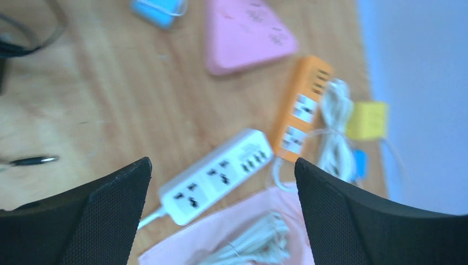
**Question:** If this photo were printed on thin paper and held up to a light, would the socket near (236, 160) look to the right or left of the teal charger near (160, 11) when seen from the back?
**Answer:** Left.

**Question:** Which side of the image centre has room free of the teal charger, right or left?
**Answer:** Right.

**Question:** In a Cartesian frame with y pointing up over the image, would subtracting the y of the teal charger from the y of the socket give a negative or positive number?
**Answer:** Negative.

